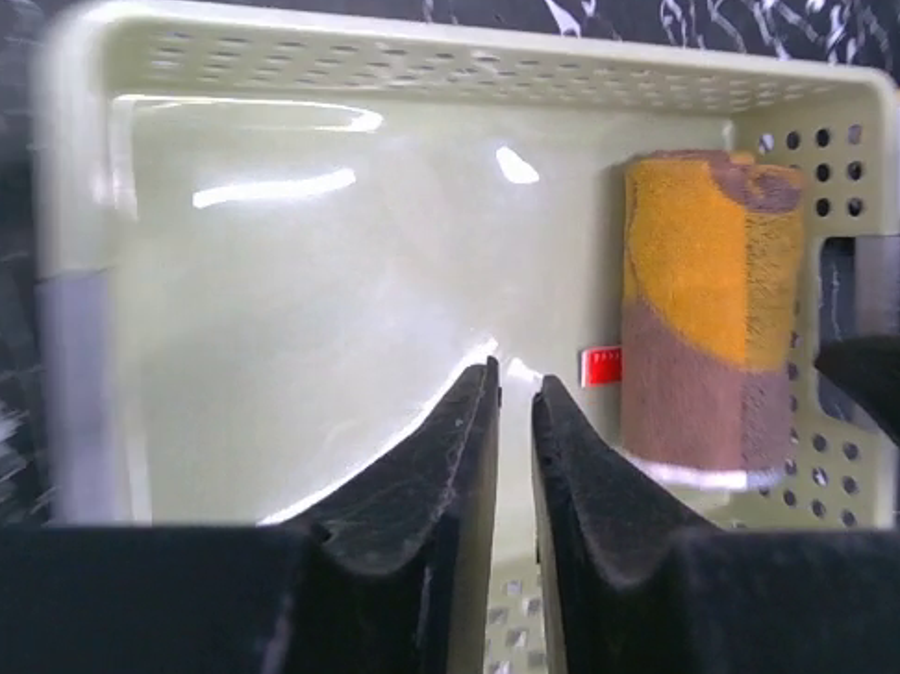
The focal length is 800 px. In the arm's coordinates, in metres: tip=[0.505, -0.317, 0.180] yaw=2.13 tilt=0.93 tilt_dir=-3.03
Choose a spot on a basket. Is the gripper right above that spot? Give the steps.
Basket: pixel (332, 184)
Spot straight below the gripper: (294, 302)
Offset right in the image ≈ 0.014 m
Offset up in the image ≈ 0.043 m
Image right, in the arm's axes = (cos(yaw), sin(yaw)) = (cos(2.13), sin(2.13)) = (-0.531, 0.848)
Image up, in the arm's axes = (-sin(yaw), cos(yaw)) = (-0.848, -0.531)
Move = offset right × image right + offset up × image up = 0.014 × (-0.531, 0.848) + 0.043 × (-0.848, -0.531) = (-0.044, -0.011) m
Goal = tip + move = (0.505, -0.317) + (-0.044, -0.011) = (0.461, -0.328) m
Length of the move = √((-0.044)² + (-0.011)²) = 0.045 m
Lined up (within 0.02 m)? 0.045 ≥ 0.02, so no
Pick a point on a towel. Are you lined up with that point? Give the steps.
Towel: pixel (713, 223)
Spot straight below the gripper: (294, 302)
Offset right in the image ≈ 0.148 m
Offset up in the image ≈ 0.029 m
Image right, in the arm's axes = (cos(yaw), sin(yaw)) = (cos(2.13), sin(2.13)) = (-0.531, 0.848)
Image up, in the arm's axes = (-sin(yaw), cos(yaw)) = (-0.848, -0.531)
Move = offset right × image right + offset up × image up = 0.148 × (-0.531, 0.848) + 0.029 × (-0.848, -0.531) = (-0.103, 0.110) m
Goal = tip + move = (0.505, -0.317) + (-0.103, 0.110) = (0.402, -0.207) m
Length of the move = √((-0.103)² + 0.110²) = 0.151 m
Lined up (within 0.02 m)? 0.151 ≥ 0.02, so no
